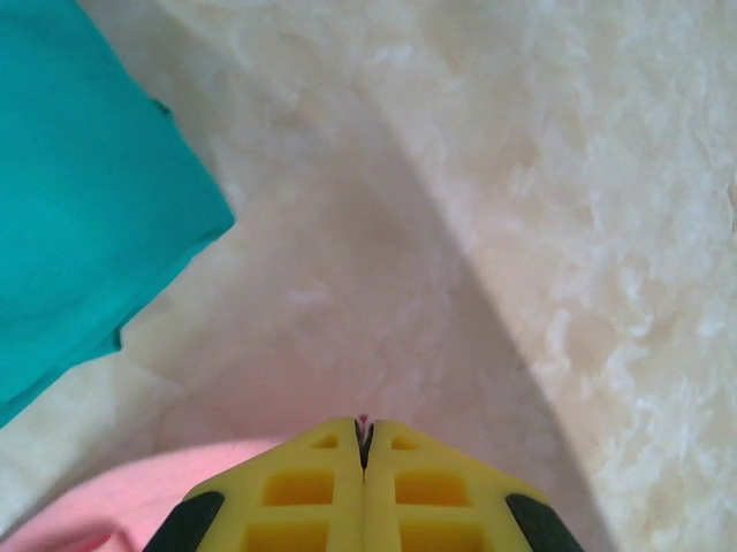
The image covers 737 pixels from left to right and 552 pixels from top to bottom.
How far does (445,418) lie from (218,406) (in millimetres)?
104

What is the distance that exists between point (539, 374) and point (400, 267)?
0.099 m

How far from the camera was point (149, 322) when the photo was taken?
16.3 centimetres

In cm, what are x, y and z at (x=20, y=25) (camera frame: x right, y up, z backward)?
(-8.2, 6.1, -10.8)

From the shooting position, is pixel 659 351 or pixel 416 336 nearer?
pixel 416 336

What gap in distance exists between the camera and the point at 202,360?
0.561 feet

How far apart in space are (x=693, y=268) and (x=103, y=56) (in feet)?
1.022

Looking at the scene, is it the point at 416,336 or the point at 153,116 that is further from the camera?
the point at 416,336

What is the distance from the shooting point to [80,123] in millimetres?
106

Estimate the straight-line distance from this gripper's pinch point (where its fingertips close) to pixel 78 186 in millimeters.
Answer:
87

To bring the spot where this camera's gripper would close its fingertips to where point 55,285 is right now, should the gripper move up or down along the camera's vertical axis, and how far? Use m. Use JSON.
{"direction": "up", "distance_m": 0.033}

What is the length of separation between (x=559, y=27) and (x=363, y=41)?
0.338ft

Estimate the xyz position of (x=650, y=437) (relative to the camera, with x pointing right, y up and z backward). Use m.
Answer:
(0.175, -0.095, -0.271)

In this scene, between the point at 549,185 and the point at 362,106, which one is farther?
the point at 549,185

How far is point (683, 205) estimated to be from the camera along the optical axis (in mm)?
259

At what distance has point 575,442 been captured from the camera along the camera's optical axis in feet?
0.813

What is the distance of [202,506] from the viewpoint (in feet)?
0.199

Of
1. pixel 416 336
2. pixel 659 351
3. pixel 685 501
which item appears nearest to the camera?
pixel 416 336

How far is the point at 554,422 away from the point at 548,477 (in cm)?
3.1

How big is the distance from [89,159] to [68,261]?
0.025 metres

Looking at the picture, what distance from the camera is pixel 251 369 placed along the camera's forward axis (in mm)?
178

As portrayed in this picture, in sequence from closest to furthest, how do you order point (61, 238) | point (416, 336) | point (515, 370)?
point (61, 238)
point (416, 336)
point (515, 370)

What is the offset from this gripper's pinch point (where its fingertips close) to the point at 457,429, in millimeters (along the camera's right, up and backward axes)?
(46, -38, -124)

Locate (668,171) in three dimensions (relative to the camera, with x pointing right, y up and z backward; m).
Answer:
(0.173, 0.061, -0.252)

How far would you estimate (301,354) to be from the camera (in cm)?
18.5

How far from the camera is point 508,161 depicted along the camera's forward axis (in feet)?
0.696

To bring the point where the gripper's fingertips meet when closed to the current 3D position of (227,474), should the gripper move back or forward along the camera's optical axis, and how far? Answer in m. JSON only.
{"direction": "back", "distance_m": 0.024}
